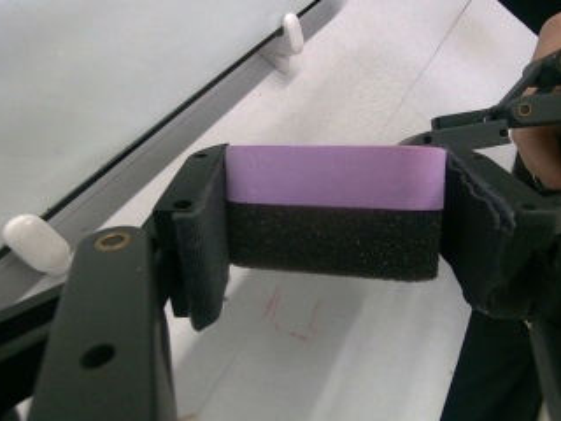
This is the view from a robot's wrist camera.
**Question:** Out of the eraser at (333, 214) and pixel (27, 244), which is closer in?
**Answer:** the eraser at (333, 214)

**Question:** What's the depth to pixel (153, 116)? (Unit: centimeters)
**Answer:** 16.3 centimeters

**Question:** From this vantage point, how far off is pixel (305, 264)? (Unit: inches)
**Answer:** 3.9 inches

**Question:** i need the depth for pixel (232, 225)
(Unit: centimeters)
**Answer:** 10.3 centimeters

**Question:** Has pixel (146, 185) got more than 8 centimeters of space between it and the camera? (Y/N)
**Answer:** Y

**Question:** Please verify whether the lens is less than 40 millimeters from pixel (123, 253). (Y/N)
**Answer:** N

